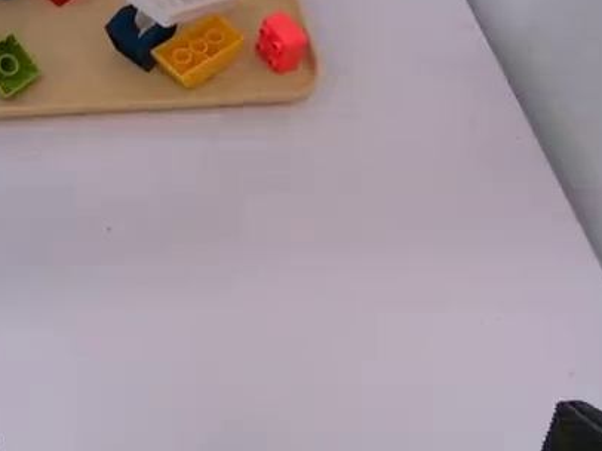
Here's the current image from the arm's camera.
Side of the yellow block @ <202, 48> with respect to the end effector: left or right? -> I'm going with left.
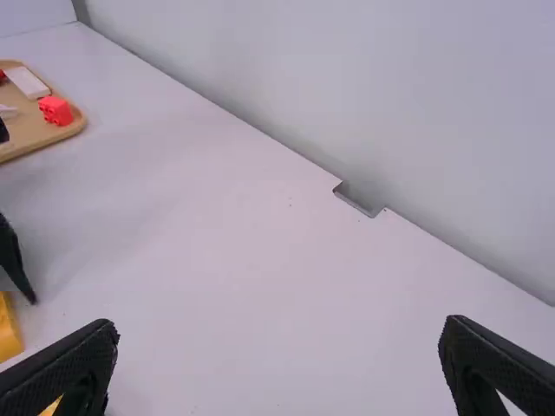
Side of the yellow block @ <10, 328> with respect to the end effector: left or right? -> I'm going with left.
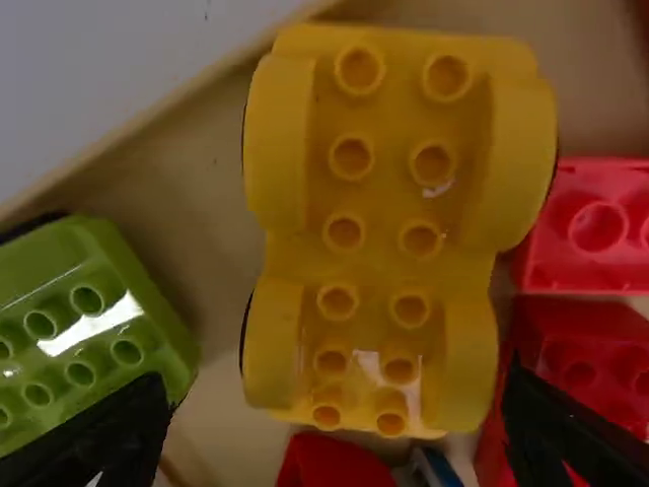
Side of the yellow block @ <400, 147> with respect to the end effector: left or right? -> I'm going with right.
